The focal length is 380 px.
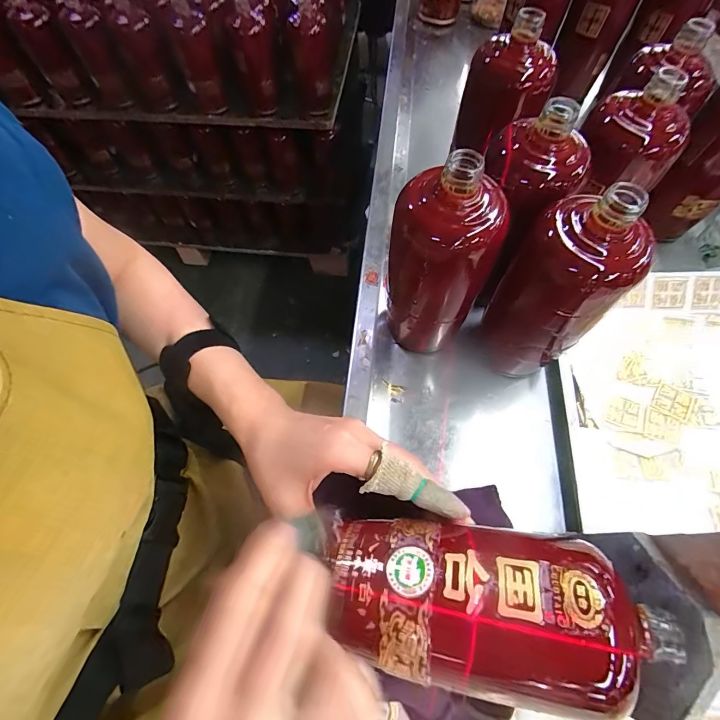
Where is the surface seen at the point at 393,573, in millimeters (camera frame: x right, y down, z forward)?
(18, 117, 206)

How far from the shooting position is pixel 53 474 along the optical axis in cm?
15.4

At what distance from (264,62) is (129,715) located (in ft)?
3.273

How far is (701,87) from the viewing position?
0.360 metres

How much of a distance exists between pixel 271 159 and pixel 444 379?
2.835ft

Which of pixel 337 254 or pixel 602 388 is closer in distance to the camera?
pixel 602 388

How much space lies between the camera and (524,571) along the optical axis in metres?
0.192

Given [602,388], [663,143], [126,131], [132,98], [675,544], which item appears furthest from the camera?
[126,131]

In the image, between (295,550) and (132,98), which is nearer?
(295,550)

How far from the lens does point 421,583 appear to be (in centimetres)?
19.9

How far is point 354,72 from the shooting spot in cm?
134.9

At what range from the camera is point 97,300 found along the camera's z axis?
0.246 m

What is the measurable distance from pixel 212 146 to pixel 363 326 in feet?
2.869

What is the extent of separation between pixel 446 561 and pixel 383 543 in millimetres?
38

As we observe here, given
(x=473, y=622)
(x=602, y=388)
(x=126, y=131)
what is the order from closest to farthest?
(x=473, y=622) < (x=602, y=388) < (x=126, y=131)

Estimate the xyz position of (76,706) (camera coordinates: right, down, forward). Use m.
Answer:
(-0.203, 0.249, 0.273)

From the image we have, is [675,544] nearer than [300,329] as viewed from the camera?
Yes

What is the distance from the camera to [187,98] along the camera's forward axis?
0.845m

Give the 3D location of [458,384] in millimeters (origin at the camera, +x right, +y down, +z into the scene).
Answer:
(99, 25, 378)

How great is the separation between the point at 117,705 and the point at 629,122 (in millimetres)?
630

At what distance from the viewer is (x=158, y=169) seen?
1.053m

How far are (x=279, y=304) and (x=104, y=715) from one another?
1.047 meters

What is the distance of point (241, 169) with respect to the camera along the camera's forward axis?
1028mm
